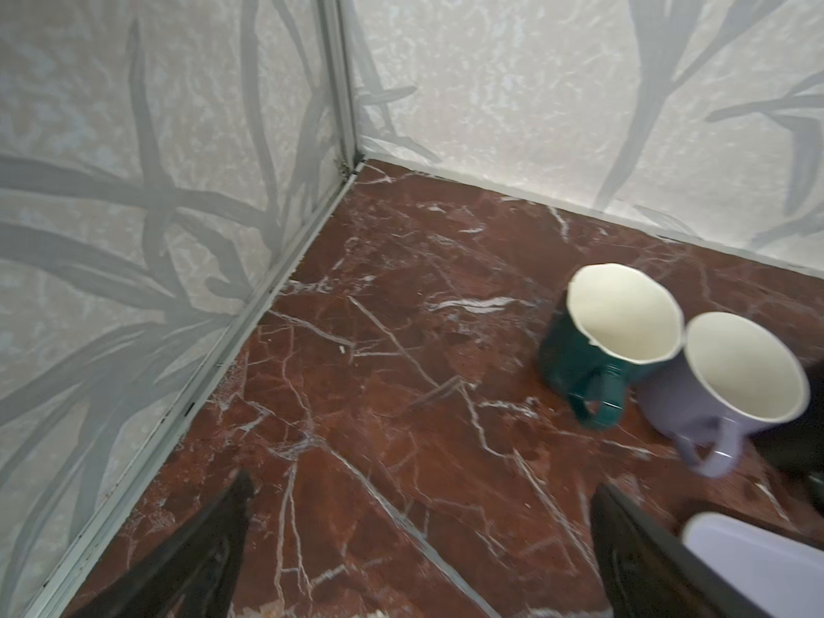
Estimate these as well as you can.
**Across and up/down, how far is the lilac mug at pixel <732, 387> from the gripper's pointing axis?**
right: 11.0 inches / down: 4.4 inches

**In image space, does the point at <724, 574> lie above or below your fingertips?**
below

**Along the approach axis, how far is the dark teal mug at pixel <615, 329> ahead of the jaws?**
7.9 inches

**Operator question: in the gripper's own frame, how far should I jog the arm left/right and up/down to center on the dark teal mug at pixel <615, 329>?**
right: 6.8 inches / down: 2.6 inches

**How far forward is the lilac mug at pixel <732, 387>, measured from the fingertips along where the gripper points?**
7.2 inches

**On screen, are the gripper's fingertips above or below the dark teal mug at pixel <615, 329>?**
below

